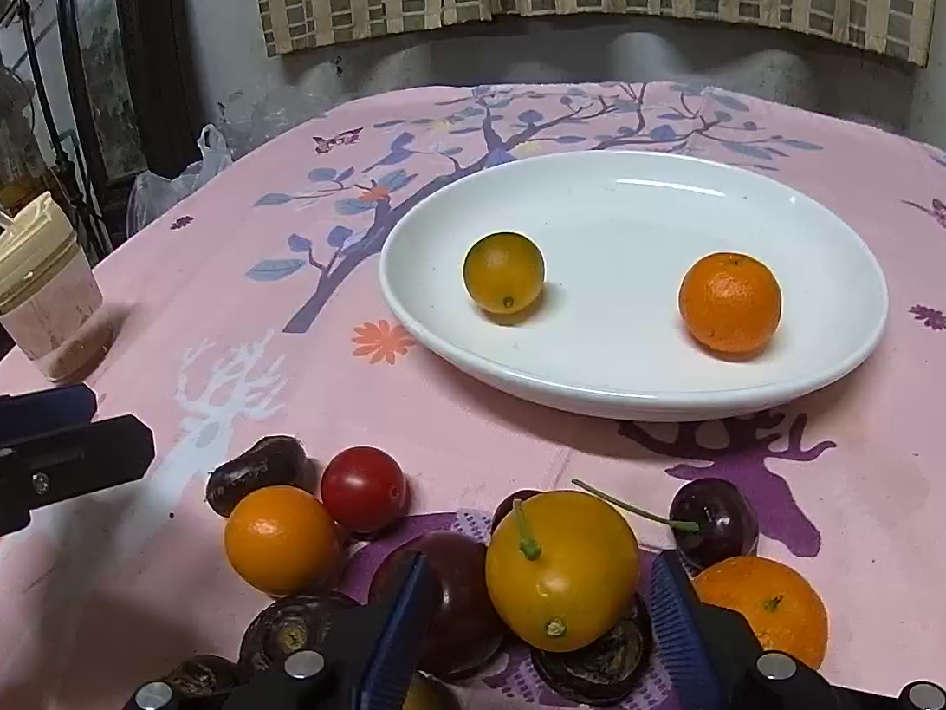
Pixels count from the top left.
Q: Which way, up or down in the image, would the red tomato at pixel column 363, row 489 have to slide to end up at the yellow-green citrus?
A: up
Q: Which direction, right or left, would a robot push the orange at pixel column 728, row 302 to get it to the yellow-orange fruit at pixel column 560, row 571?
A: left
Q: Taking the red tomato at pixel column 363, row 489 as reference, does the yellow-orange fruit at pixel column 560, row 571 lie to the right or left of it in the picture?
A: right
Q: Is the yellow-green citrus narrow enough to fit in a gripper that opens to 8 centimeters? Return a boolean.
A: true
Q: Seen from the wrist camera, is moving the yellow-green citrus toward the orange at pixel column 728, row 302 a move to the right or to the left?
A: right
Q: Which direction on screen, down or up, brings the orange at pixel column 728, row 302 to the yellow-orange fruit at pixel column 560, row 571?
A: down
